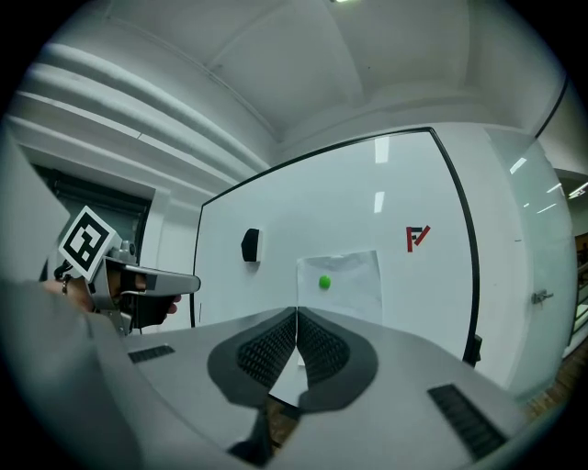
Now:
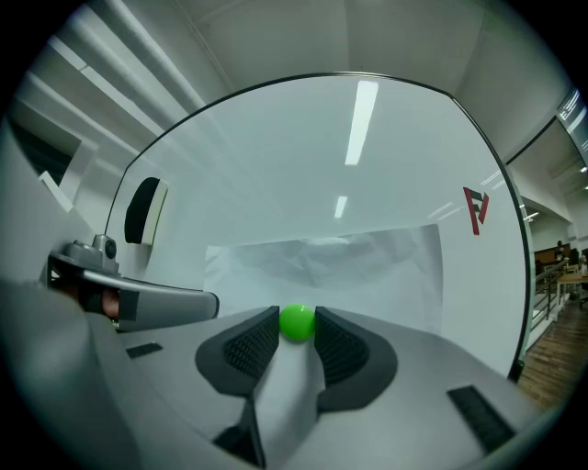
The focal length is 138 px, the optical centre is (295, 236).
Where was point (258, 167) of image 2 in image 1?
[310, 227]
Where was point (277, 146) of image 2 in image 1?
[316, 216]
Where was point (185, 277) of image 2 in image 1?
[284, 273]
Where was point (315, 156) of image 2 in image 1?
[332, 223]
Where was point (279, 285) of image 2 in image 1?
[322, 272]
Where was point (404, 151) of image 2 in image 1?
[372, 214]
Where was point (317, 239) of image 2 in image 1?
[334, 256]
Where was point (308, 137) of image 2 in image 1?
[329, 211]
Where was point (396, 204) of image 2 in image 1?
[363, 242]
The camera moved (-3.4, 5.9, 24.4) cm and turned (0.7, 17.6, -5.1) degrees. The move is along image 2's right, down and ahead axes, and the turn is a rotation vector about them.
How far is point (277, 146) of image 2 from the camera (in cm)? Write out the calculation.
Match in image 1: (316, 216)
Lens distortion: too large to triangulate
Estimated depth ≈ 15.3 cm
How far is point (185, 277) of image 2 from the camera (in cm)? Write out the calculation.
Match in image 1: (284, 273)
Lens distortion: too large to triangulate
Estimated depth ≈ 13.7 cm
